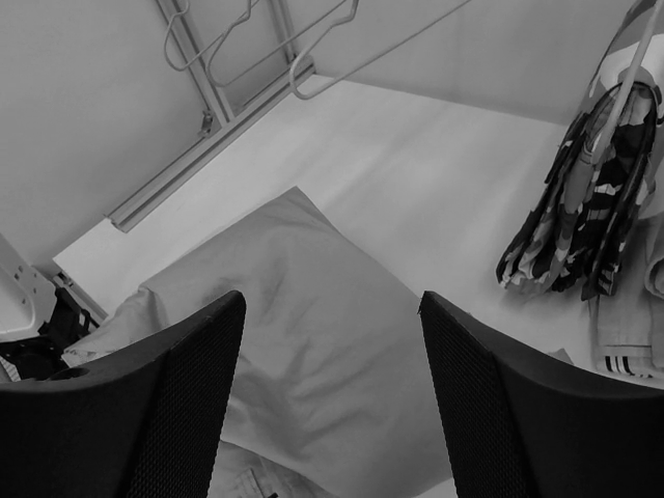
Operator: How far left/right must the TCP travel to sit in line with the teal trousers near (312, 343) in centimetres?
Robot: 2.2 left
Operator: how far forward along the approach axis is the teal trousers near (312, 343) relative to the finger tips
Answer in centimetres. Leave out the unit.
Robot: 8.8
